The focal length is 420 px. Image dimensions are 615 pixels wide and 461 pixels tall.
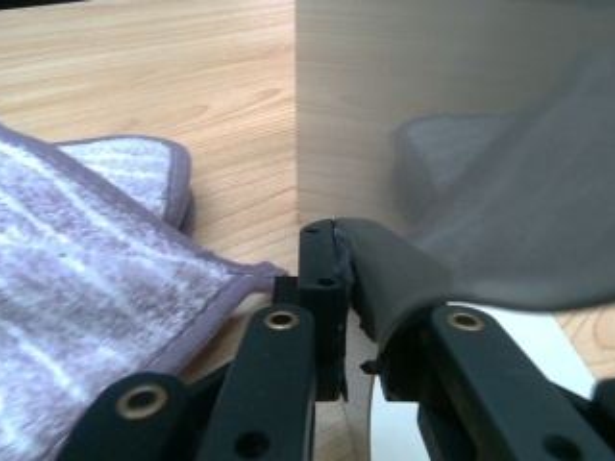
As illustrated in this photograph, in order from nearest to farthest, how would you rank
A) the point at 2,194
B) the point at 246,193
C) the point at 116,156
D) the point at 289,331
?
1. the point at 289,331
2. the point at 2,194
3. the point at 116,156
4. the point at 246,193

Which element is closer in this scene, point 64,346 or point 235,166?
point 64,346

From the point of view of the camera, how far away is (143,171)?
16.0 centimetres

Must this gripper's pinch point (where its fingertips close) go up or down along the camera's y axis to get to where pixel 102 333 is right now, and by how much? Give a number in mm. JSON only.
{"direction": "down", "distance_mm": 21}

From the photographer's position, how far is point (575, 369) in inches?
5.06

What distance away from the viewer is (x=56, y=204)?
0.434ft

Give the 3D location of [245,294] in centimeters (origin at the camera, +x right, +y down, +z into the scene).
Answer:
(-2.1, 2.2, 14.1)

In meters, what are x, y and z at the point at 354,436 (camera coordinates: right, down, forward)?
(0.012, 0.052, 0.104)

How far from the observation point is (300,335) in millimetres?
69

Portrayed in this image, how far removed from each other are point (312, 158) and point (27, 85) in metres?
0.20

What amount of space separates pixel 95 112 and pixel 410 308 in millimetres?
242

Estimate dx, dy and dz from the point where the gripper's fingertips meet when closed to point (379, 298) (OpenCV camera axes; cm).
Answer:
(0.5, 0.6, -2.8)

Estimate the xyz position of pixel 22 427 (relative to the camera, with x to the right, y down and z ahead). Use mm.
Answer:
(-68, 47, 98)

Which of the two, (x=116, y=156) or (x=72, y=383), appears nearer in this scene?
(x=72, y=383)

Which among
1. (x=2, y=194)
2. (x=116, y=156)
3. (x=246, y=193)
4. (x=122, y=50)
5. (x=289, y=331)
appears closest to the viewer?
(x=289, y=331)

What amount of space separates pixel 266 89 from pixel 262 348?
0.792 ft

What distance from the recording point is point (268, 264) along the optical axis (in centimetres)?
15.1

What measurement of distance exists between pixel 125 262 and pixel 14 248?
30mm

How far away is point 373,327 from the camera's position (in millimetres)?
84

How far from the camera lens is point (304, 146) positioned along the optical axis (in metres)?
0.23

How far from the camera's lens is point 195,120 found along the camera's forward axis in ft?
0.82

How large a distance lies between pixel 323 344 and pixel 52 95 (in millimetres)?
271

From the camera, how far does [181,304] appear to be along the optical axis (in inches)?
4.98

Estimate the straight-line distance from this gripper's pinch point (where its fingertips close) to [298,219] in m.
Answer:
0.08

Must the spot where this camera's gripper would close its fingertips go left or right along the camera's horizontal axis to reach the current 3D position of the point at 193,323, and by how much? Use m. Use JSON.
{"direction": "left", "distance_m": 0.044}

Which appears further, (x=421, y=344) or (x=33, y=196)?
(x=33, y=196)

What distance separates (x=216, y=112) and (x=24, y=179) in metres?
0.14
